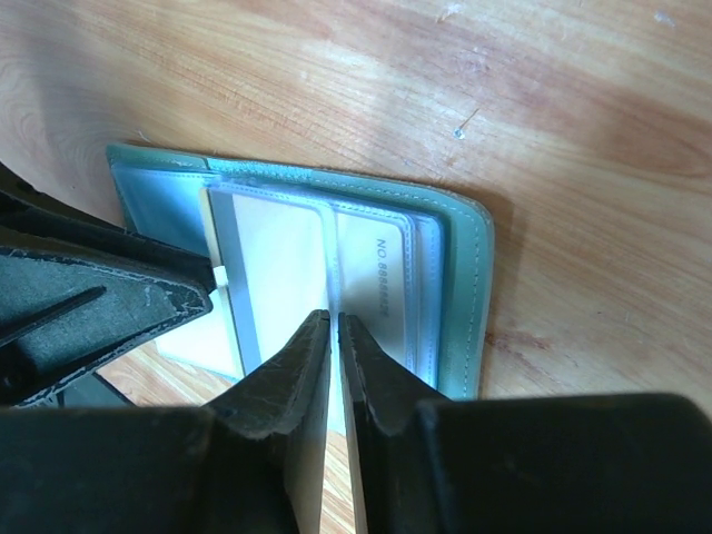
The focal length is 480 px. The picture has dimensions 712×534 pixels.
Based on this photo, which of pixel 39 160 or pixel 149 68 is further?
pixel 39 160

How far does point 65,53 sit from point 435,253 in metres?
0.170

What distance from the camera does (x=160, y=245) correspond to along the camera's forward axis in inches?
7.02

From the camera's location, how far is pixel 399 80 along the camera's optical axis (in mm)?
119

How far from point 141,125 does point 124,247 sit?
0.047 metres

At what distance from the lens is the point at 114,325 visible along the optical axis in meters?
0.165

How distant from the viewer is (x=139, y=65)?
165 mm

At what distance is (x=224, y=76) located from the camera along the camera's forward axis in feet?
0.485

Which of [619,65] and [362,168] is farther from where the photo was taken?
[362,168]

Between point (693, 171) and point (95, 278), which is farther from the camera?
point (95, 278)

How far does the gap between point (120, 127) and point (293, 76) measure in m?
0.092

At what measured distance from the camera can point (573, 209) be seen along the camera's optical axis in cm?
11.1

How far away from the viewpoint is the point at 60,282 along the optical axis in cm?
15.6

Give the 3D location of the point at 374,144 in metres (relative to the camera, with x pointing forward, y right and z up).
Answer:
(0.131, 0.005, 0.034)

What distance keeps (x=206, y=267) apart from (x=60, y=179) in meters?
0.114

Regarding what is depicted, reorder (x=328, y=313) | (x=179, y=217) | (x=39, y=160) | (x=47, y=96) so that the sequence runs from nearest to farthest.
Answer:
(x=328, y=313) < (x=179, y=217) < (x=47, y=96) < (x=39, y=160)

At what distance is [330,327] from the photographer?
0.158 metres

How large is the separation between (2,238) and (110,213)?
2.92 inches

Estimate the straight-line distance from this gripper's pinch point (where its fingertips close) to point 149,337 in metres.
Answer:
0.072

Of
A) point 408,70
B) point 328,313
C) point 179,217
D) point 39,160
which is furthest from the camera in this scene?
point 39,160

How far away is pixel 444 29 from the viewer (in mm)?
108

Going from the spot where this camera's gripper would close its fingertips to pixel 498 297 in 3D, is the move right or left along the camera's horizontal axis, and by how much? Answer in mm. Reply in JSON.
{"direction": "right", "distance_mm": 44}

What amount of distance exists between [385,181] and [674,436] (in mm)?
106

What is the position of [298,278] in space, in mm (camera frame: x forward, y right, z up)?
(159, -19, -4)

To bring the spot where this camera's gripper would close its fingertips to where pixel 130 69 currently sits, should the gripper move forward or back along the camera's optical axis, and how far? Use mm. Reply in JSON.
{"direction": "forward", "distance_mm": 19}

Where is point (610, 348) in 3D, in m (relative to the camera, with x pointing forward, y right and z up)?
(0.122, 0.064, -0.021)

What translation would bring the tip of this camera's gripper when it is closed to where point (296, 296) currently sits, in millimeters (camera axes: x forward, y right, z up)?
(13, -15, 7)
